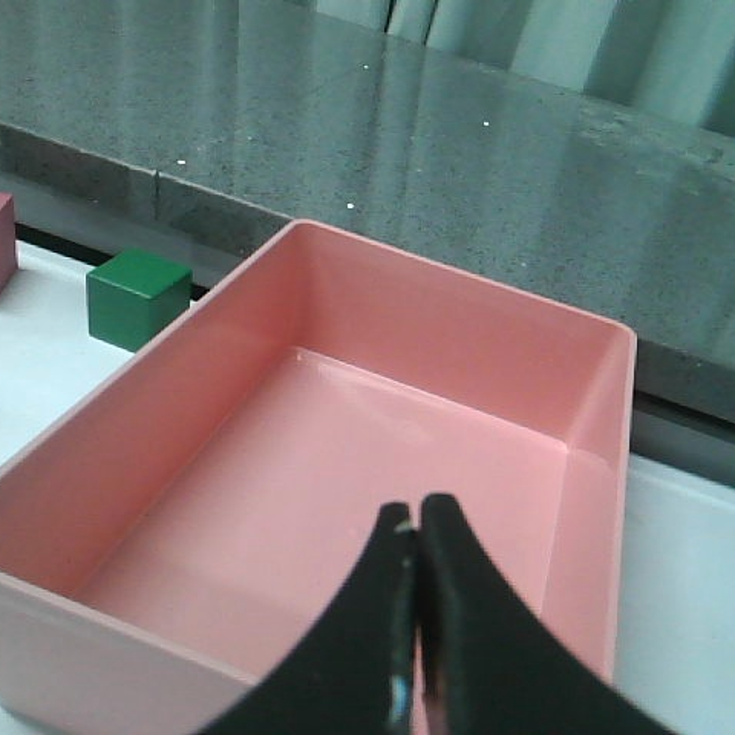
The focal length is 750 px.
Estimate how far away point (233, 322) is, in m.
0.433
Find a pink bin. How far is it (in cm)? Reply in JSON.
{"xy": [150, 555], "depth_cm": 37.4}
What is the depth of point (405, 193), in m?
0.604
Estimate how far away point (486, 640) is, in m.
0.075
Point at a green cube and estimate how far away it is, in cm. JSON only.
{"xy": [137, 291], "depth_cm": 48.3}
